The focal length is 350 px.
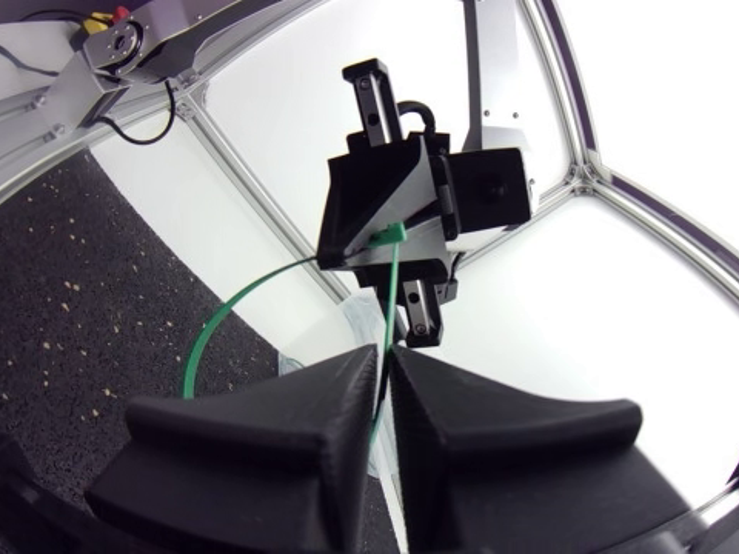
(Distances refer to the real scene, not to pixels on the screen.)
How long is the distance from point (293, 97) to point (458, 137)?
38.0 centimetres

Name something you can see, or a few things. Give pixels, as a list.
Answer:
- strap (393, 293)

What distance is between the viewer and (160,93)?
1.405 feet

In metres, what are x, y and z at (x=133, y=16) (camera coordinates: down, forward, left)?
(-0.210, 0.177, 0.201)

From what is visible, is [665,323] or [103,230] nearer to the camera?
[103,230]

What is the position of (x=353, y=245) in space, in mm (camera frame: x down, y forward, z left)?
(-15, 162, 8)

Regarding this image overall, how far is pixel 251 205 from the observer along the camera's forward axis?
69.8 cm

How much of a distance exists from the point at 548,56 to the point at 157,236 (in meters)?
0.839

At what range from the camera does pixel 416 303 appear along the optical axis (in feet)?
0.769

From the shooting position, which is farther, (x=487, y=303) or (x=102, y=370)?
(x=487, y=303)

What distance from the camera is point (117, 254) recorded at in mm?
268

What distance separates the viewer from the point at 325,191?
0.762m

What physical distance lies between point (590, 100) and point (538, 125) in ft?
0.518

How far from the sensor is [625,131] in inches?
23.36

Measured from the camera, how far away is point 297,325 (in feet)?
1.982

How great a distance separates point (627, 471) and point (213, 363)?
360mm

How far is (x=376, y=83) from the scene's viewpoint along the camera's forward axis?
182 mm
